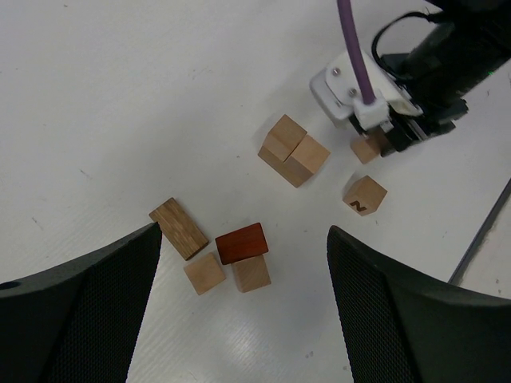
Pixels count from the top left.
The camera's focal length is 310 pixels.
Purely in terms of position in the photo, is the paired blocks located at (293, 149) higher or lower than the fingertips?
higher
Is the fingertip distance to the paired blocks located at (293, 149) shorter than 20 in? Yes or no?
yes
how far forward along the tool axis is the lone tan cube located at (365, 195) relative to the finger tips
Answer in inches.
5.3 in
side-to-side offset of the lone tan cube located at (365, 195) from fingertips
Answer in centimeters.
right 12.5 cm
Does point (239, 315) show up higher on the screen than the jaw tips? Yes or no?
no
